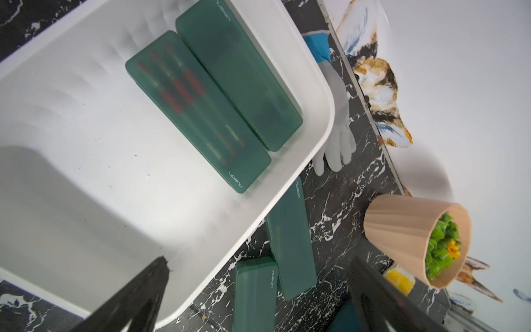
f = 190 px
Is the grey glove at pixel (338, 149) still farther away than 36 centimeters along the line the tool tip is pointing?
No.

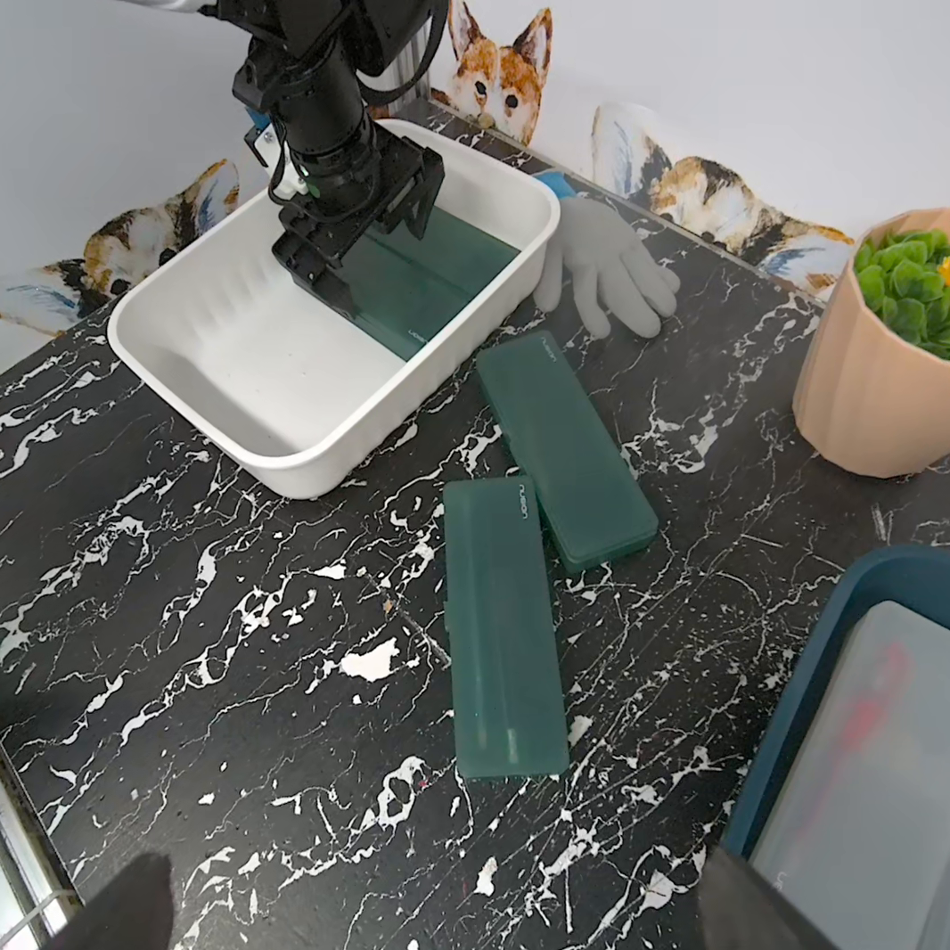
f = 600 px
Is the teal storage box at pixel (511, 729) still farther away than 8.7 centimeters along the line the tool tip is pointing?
Yes.

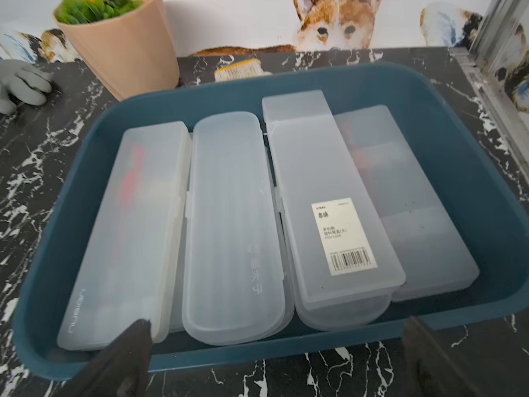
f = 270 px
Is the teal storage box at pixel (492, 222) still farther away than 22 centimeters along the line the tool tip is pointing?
No.

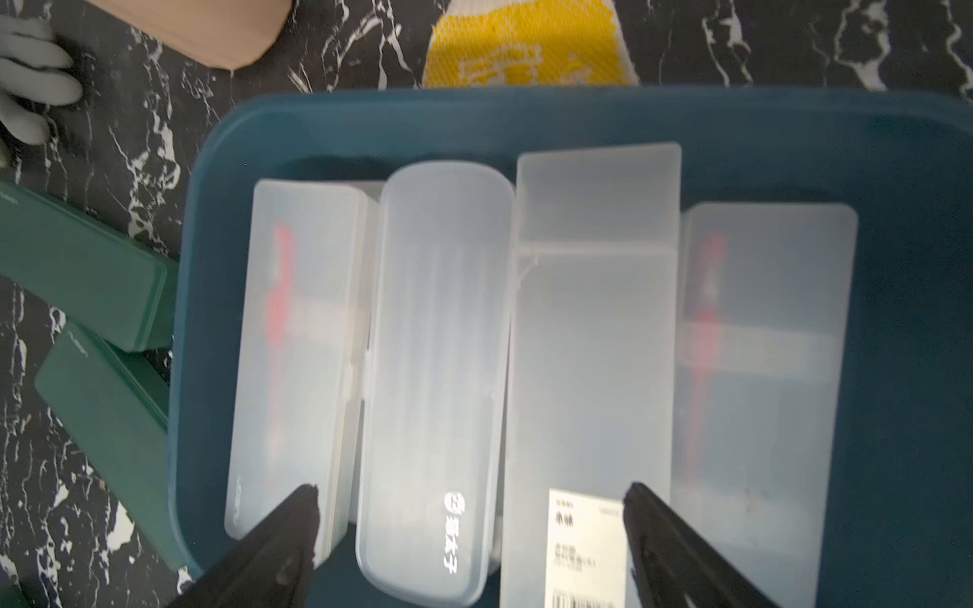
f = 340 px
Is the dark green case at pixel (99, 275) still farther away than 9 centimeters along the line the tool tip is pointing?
Yes.

